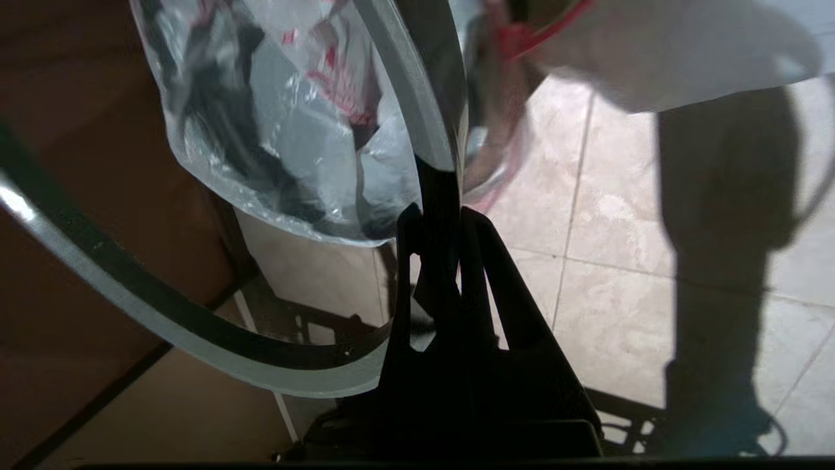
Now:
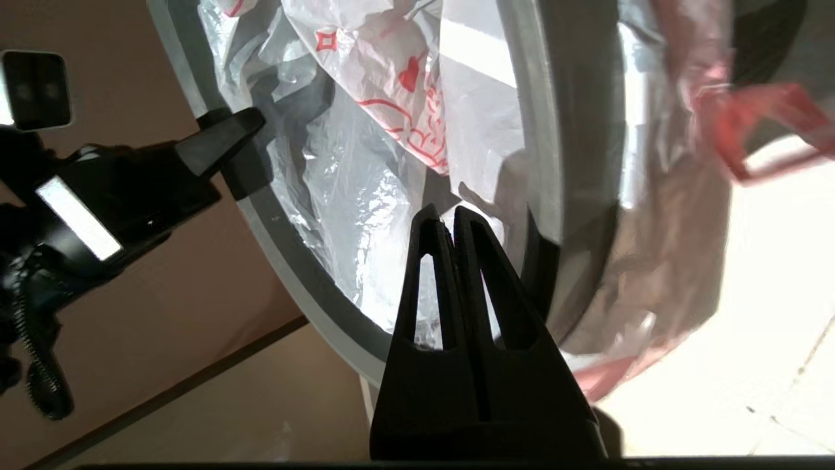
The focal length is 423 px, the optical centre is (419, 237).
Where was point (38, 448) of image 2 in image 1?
out of view
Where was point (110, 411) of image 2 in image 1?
[34, 446]
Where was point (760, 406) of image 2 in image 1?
[559, 253]
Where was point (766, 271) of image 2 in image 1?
[543, 169]
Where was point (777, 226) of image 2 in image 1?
[541, 141]
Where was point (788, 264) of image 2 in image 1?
[551, 161]
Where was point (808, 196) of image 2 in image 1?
[550, 121]
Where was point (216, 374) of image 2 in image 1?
[140, 385]
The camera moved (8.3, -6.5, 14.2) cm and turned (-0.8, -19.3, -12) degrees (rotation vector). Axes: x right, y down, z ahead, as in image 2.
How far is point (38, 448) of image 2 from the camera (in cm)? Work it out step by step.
Match in image 1: out of view, so can't triangulate
Estimated depth ≈ 58.0 cm
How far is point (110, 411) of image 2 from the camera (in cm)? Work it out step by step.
Match in image 1: (34, 446)
Lens distortion: small
Without the rotation = (34, 446) rotated by (0.8, 19.3, 12) degrees = (215, 343)
Parallax in x = 215 - 110 = 105 px
Pixels from centre = 215 - 419 = -204 px
Depth = (focal length * move right - pixels from centre * move ahead) / parallax = (423 * 8.3 - (-204) * 14.2) / 105 = (3510.9 - (-2896.8)) / 105 = 6407.7 / 105 = 61.0 cm
